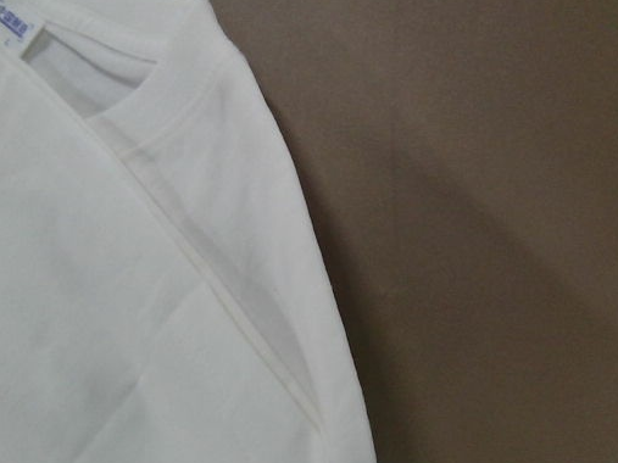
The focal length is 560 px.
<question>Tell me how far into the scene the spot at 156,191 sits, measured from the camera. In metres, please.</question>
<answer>It's about 0.217 m away.</answer>
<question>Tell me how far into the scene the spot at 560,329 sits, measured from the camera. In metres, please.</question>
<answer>It's about 0.196 m away.</answer>
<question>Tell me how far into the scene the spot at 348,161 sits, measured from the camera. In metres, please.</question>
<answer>It's about 0.214 m away.</answer>
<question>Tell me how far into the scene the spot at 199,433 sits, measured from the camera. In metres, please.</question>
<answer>It's about 0.192 m away.</answer>
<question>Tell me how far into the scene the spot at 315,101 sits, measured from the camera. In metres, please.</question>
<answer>It's about 0.217 m away.</answer>
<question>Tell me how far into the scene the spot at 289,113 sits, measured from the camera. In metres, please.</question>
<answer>It's about 0.219 m away.</answer>
